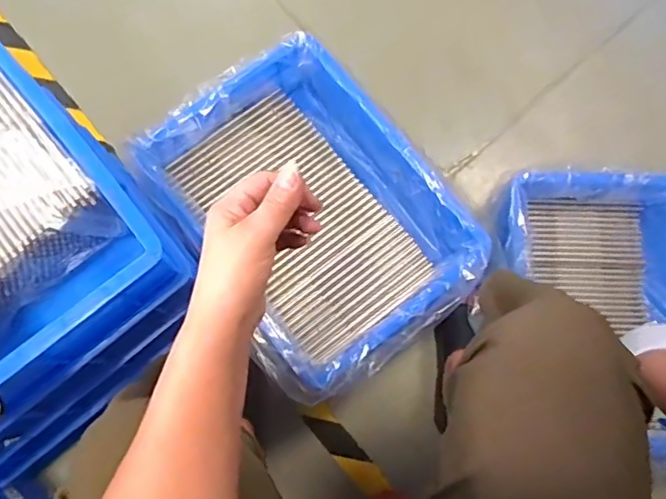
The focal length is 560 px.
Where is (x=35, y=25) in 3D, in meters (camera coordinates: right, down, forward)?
(-0.540, -0.407, 1.009)

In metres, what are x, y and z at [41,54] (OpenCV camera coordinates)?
(-0.522, -0.349, 0.995)

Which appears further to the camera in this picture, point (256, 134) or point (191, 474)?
point (256, 134)

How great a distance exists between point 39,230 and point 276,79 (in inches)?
16.43

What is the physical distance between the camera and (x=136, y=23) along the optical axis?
3.301 ft

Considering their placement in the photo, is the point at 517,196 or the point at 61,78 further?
the point at 61,78

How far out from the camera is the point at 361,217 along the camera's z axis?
0.778 meters

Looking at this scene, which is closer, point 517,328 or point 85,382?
point 517,328

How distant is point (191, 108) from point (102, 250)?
0.249 m

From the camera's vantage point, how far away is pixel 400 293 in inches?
29.30

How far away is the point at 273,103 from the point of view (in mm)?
811

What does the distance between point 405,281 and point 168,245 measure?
0.312 meters

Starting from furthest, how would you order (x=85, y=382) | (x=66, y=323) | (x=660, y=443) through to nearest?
1. (x=660, y=443)
2. (x=85, y=382)
3. (x=66, y=323)

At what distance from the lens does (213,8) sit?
0.993m

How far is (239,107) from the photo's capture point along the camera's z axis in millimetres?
793

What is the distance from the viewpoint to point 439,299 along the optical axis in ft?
2.293

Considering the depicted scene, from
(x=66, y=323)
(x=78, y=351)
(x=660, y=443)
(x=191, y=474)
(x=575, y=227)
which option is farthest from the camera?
(x=575, y=227)

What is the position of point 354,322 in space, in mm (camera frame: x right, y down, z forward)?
(28, 95, 726)

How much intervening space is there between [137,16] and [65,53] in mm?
145

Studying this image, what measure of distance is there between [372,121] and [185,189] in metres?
0.271

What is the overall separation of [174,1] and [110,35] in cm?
13.2

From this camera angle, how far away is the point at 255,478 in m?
0.497

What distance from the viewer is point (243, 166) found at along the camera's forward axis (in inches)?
30.71
